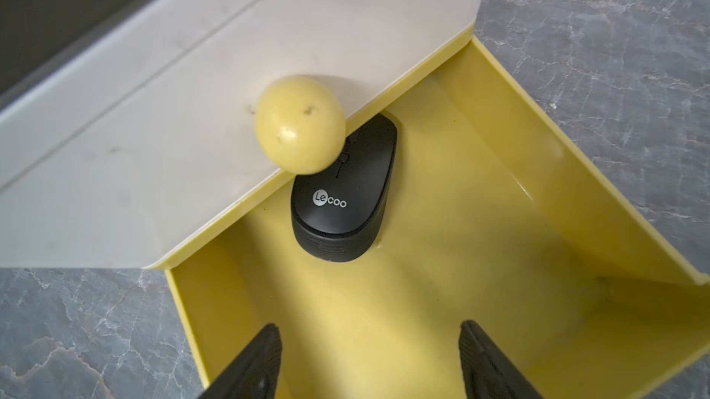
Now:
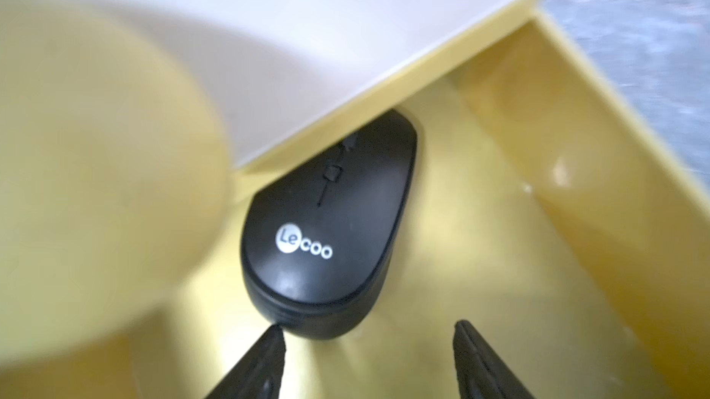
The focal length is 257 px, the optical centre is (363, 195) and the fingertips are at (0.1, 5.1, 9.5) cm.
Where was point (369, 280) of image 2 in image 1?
[370, 219]
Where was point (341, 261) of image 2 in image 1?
[352, 208]
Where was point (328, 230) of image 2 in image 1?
[343, 191]
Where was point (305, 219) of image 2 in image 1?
[329, 186]
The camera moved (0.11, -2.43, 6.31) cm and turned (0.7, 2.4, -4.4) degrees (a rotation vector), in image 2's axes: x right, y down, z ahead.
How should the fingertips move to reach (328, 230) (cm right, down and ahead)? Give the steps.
Same point in image 1: (343, 191)
Lens distortion: small, but non-square pixels can throw off triangulation
Estimated depth ≈ 9.1 cm
Right of the camera = (x - centre x) × depth / focal length = (328 - 363) × 9.1 / 257 = -1.2 cm
Down from the camera = (y - centre y) × depth / focal length = (230 - 195) × 9.1 / 257 = 1.2 cm
From the fingertips = (right, down, depth) - fingertips = (-1.2, 1.2, 9.1) - (0.1, 5.1, 9.5) = (-1.3, -3.9, -0.4) cm
Between the fingers? no
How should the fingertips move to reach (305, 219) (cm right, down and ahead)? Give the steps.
Same point in image 1: (329, 186)
Lens distortion: small, but non-square pixels can throw off triangulation
Estimated depth ≈ 9.2 cm
Right of the camera = (x - centre x) × depth / focal length = (305 - 363) × 9.2 / 257 = -2.1 cm
Down from the camera = (y - centre y) × depth / focal length = (219 - 195) × 9.2 / 257 = 0.9 cm
From the fingertips = (right, down, depth) - fingertips = (-2.1, 0.9, 9.2) - (0.1, 5.1, 9.5) = (-2.2, -4.2, -0.3) cm
Between the fingers? no
